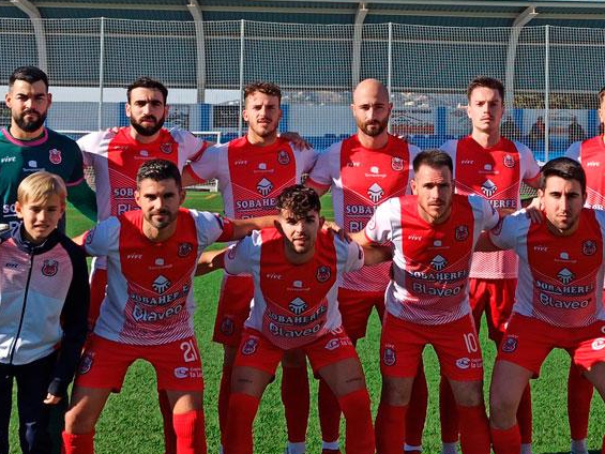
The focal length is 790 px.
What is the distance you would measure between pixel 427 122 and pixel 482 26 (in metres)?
4.79

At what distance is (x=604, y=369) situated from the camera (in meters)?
3.46

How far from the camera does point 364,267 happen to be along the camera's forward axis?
415 cm

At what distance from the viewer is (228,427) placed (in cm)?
351

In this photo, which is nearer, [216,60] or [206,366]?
[206,366]

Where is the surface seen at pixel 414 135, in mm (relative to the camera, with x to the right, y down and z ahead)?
(2704, -2201, 18820)

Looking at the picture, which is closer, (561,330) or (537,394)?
(561,330)

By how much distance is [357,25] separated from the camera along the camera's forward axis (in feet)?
67.7

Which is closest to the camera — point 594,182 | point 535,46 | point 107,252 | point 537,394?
point 107,252

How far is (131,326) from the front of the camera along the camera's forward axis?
3543 mm

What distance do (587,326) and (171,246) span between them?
1.97m

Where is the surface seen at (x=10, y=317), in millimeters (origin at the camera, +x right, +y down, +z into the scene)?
(-1206, 375, 3320)

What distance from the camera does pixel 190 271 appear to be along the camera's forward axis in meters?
3.61

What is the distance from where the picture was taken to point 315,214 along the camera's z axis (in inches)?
139

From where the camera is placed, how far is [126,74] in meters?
18.9

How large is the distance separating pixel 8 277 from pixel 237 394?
108cm

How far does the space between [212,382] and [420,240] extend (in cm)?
236

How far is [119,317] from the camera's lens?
3.57 meters

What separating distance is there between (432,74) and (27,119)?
16.6 meters

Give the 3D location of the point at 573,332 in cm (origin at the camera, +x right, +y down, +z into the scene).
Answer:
(127, 50, 362)

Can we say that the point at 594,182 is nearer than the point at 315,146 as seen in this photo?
Yes

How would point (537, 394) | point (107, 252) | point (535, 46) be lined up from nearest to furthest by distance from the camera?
point (107, 252)
point (537, 394)
point (535, 46)

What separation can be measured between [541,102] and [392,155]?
46.2 ft
